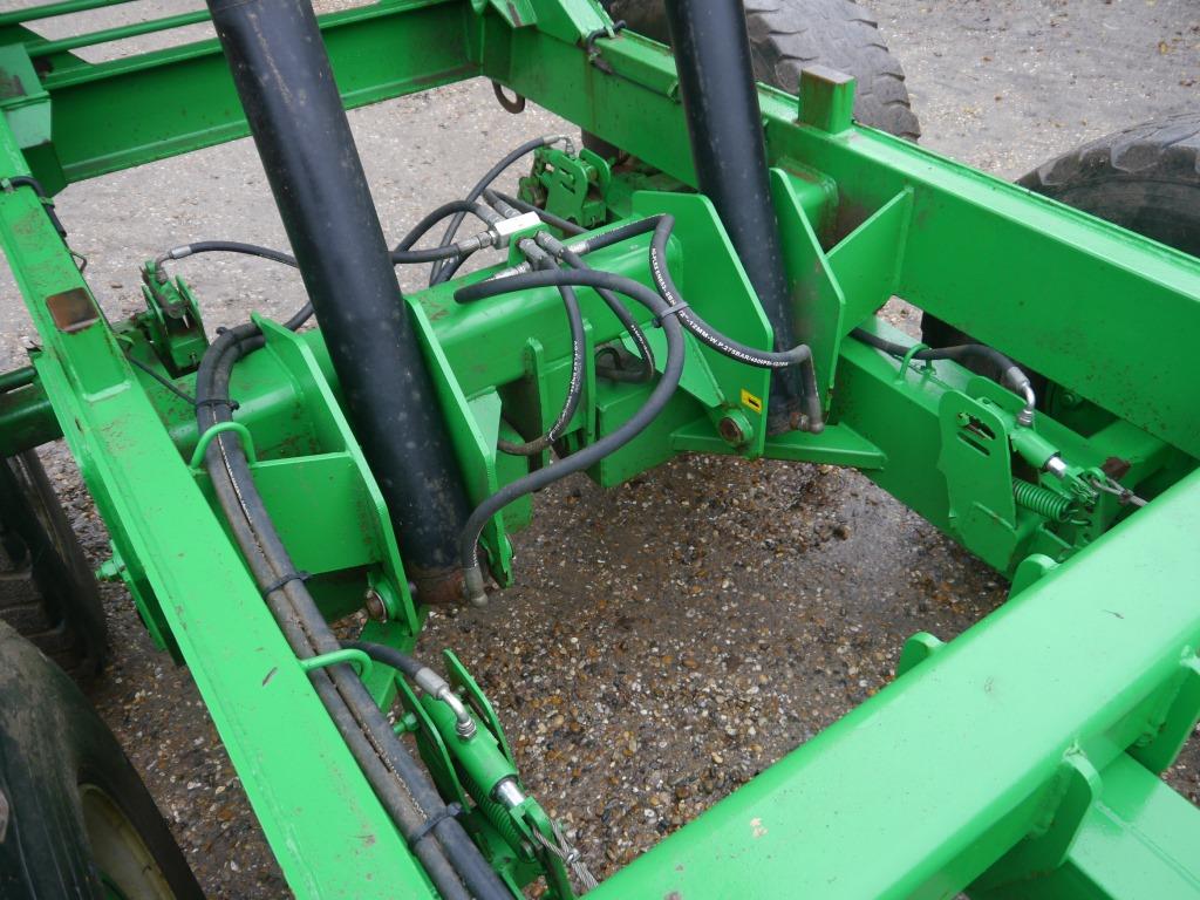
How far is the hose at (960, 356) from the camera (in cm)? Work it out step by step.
Edge pixels: (855, 328), (1034, 420)
Actual size ≈ 31.2 cm
Size in pixels = √((1034 - 855)² + (420 - 328)²) = 201 px
Focal length ≈ 970 px
Distance = focal length · actual size / size in pixels = 970 · 31.2 / 201 = 150.6 cm
